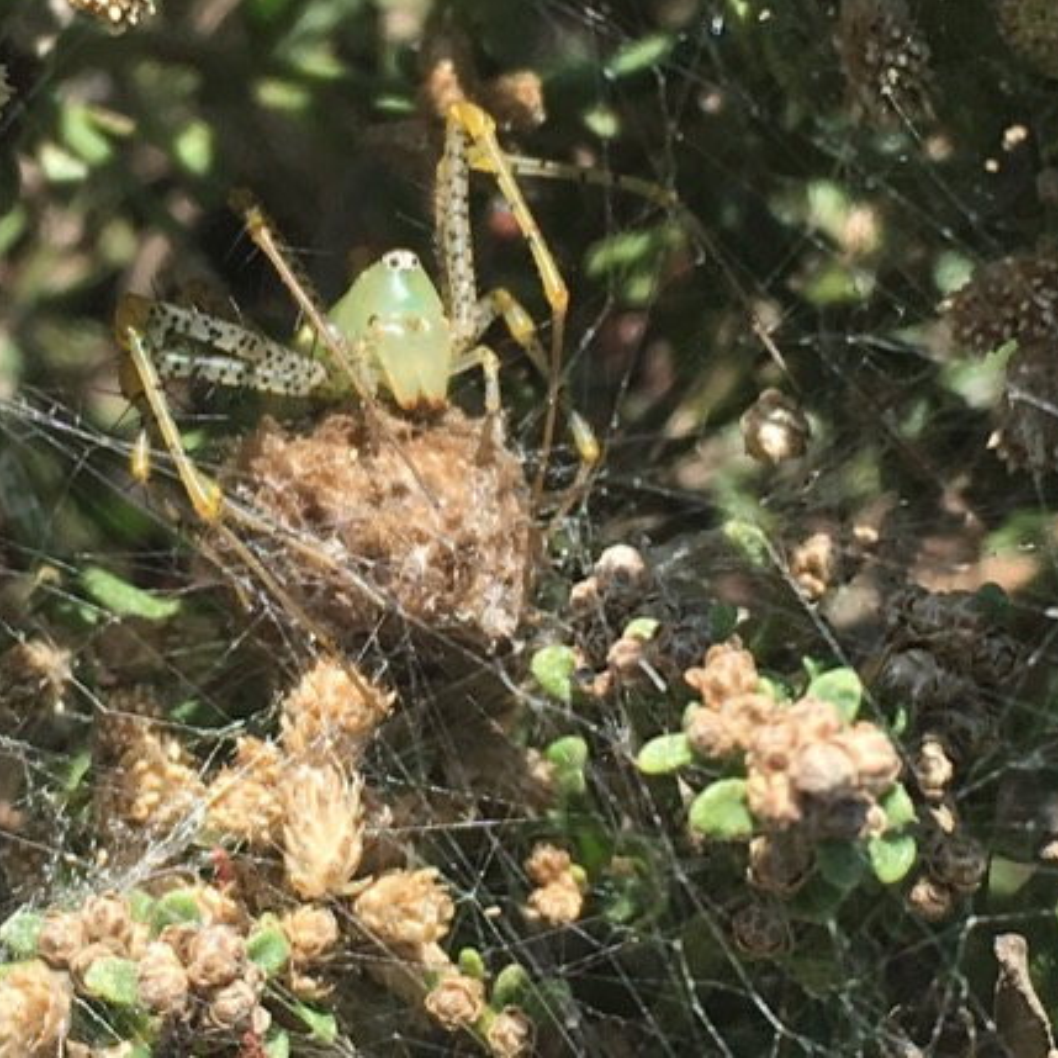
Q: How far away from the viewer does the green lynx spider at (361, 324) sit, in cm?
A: Roughly 23.3cm from the viewpoint.
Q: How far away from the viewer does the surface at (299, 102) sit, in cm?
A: Roughly 22.9cm from the viewpoint.
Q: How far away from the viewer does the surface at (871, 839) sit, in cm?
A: Roughly 18.3cm from the viewpoint.
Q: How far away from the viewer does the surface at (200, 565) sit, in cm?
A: Roughly 22.9cm from the viewpoint.
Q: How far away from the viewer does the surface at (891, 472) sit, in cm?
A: Roughly 22.5cm from the viewpoint.
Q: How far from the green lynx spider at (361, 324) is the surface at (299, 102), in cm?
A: Straight line: 1.6cm.
